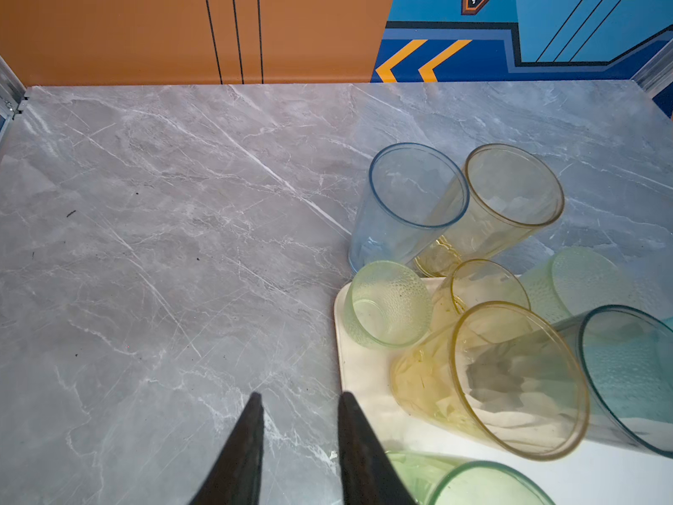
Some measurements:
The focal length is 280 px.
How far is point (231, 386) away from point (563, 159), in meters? distance from point (231, 386) to point (563, 159) is roughly 0.588 meters
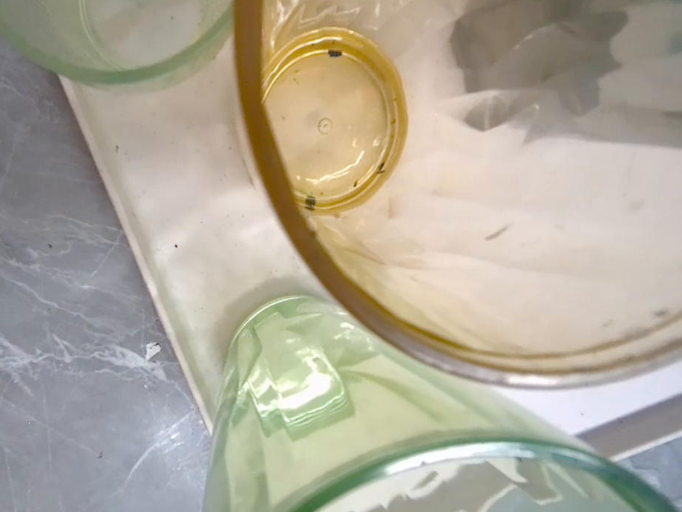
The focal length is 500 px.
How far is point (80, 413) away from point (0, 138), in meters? distance from point (80, 413) to point (0, 138) is roughly 0.110 meters
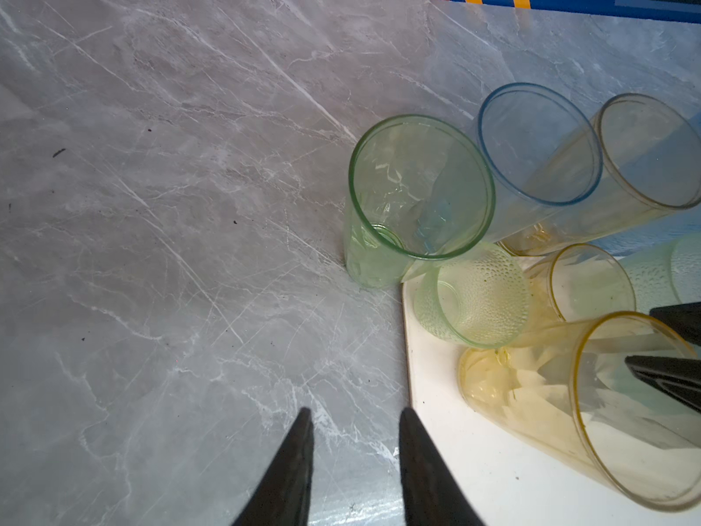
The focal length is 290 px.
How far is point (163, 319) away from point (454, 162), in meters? distance from point (163, 319) to point (454, 162) is roughly 0.259 meters
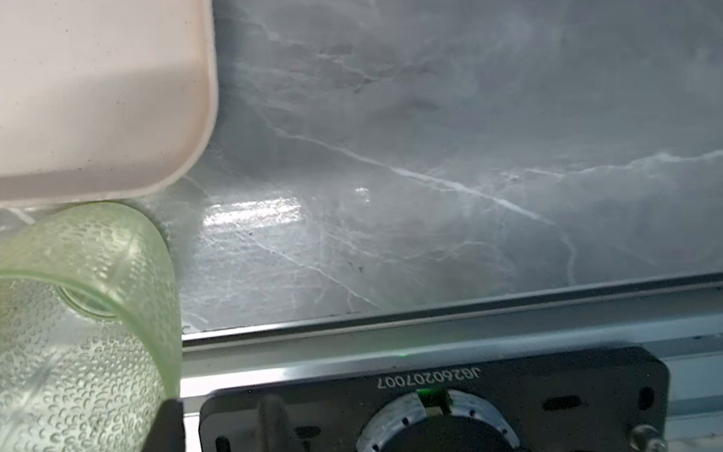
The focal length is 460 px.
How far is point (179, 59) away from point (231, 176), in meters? distance from point (179, 59) to point (231, 176) is roughly 0.046 meters
